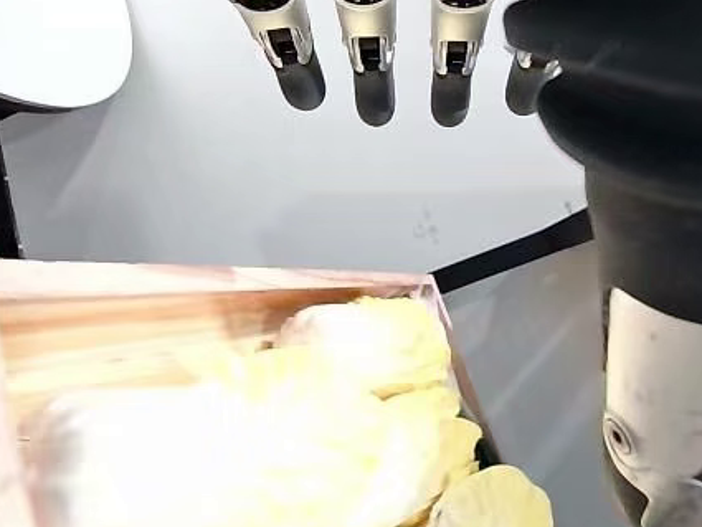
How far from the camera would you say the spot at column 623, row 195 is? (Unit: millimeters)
Around 64 millimeters.
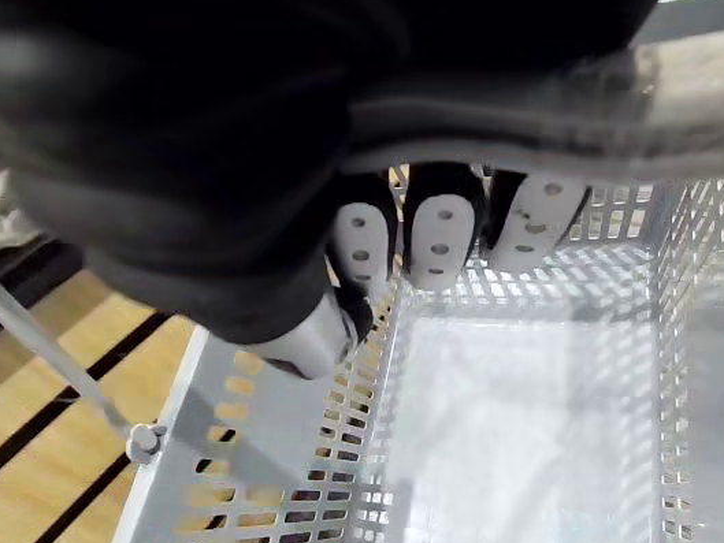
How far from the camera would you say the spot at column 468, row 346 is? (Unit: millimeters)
Around 352 millimeters.
